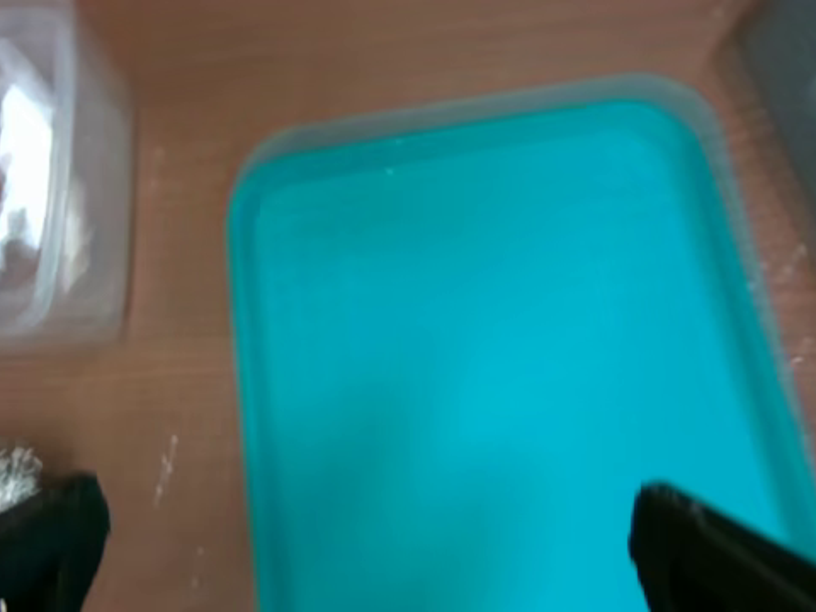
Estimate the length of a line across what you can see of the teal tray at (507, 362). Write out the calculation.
Physical span ≈ 30.4 cm
Edges: (242, 401), (763, 324)
Apparent span = √((763 − 242)² + (401 − 324)²) = 527 px
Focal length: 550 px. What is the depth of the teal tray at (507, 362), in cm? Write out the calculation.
Distance = focal length × physical span ÷ apparent span = 550 × 30.4 ÷ 527 = 31.7 cm
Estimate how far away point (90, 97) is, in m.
0.31
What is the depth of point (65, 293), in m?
0.27
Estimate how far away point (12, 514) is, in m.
0.07
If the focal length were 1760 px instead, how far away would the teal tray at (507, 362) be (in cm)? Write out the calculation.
Distance = focal length × physical span ÷ apparent span = 1760 × 30.4 ÷ 527 = 101.5 cm
